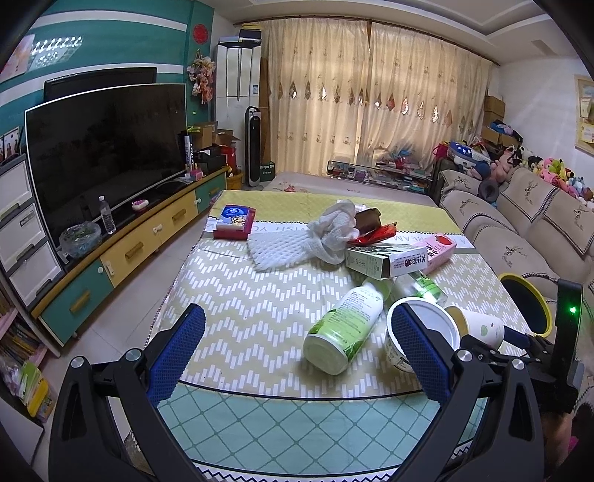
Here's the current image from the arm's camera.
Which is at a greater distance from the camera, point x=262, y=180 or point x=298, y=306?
It's point x=262, y=180.
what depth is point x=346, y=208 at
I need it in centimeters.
It's roughly 36 cm from the lens.
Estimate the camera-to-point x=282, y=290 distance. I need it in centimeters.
I'd say 32 cm.
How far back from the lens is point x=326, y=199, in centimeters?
Somewhere near 54 cm.
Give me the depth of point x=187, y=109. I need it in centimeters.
187 cm from the camera.
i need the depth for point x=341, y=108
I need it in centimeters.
Approximately 245 cm.
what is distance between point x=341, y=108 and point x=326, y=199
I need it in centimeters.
I'd say 255 cm.
